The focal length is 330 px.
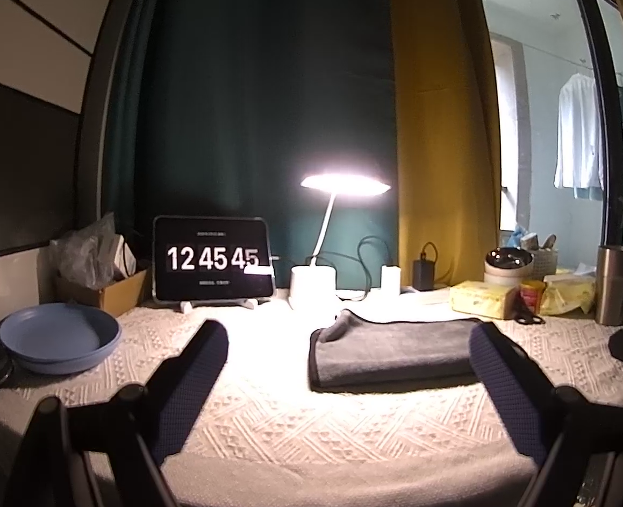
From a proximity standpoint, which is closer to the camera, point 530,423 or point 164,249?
point 530,423

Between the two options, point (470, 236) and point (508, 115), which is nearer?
point (470, 236)

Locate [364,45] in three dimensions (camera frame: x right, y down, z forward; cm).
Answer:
(11.0, -47.5, 63.9)

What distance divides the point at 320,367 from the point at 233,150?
1.665 ft

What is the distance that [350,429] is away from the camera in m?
0.28

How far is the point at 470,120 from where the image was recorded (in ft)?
2.12

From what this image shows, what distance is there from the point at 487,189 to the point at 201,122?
2.237 ft

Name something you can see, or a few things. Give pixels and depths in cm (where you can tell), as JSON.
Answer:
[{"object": "tablet clock", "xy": [213, 260], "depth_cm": 64.8}, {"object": "lit lamp", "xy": [314, 284], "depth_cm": 67.2}, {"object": "blue bowl", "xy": [61, 338]}, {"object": "cream tablecloth", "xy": [295, 421], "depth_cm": 29.8}, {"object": "grey towel", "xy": [394, 351]}]

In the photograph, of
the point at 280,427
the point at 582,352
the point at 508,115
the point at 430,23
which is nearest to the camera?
the point at 280,427

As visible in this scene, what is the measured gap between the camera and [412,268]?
763 millimetres

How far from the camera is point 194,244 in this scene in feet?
2.11

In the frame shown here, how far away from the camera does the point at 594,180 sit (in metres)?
1.38

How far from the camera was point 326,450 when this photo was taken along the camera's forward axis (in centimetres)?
25.4

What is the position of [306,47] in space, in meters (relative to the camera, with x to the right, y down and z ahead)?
(-0.023, -0.458, 0.633)

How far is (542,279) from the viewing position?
2.133ft

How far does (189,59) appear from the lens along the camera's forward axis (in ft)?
2.03

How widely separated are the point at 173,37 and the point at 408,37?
56.3 centimetres

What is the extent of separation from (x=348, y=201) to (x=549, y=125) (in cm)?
234.0
